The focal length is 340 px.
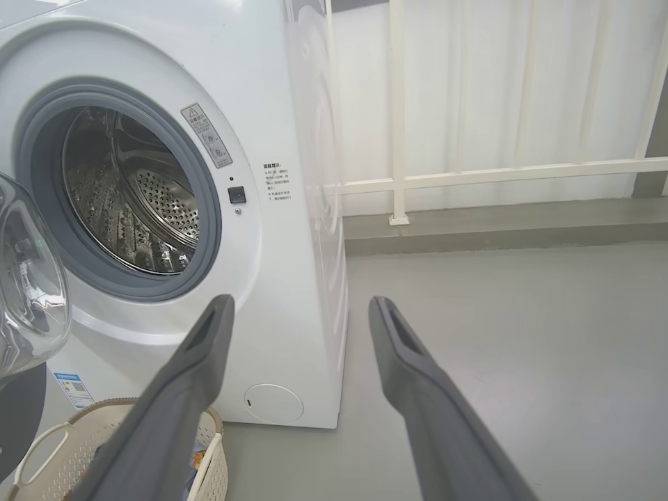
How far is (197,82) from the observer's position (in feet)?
1.214

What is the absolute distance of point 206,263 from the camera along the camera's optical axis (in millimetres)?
486

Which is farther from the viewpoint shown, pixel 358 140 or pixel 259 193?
pixel 358 140

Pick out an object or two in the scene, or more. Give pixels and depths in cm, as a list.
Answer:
- low grey ledge (542, 223): 119.8 cm
- white railing (471, 177): 118.5 cm

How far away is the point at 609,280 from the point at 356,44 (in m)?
0.977

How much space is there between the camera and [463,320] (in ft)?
2.928

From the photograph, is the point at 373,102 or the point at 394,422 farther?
the point at 373,102

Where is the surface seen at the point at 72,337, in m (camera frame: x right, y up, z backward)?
(-0.469, -0.159, -0.558)

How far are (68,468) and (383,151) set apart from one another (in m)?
1.157

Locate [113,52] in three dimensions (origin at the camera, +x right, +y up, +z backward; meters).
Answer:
(-0.254, 0.231, -0.362)

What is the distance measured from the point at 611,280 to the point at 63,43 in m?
1.274

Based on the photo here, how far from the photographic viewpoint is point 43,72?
37.8 cm

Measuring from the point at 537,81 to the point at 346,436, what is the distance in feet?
3.671

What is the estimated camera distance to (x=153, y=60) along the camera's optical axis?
1.196 feet

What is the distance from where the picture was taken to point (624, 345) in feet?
2.515

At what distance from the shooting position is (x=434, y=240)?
122.3cm

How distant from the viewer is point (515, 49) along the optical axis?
104.8 cm

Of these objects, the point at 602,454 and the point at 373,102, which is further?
the point at 373,102
